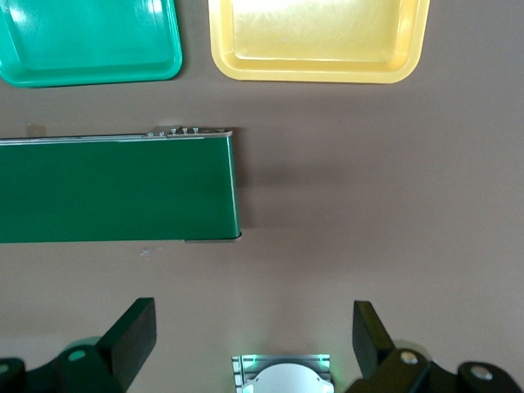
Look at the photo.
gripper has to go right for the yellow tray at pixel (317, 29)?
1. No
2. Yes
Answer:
2.
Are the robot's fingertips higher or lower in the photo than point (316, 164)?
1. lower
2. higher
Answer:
1.
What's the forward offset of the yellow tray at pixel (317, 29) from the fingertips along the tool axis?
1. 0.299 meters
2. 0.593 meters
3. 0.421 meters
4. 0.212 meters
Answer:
1.
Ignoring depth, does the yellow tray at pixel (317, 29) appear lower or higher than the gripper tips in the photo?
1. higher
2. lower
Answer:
1.
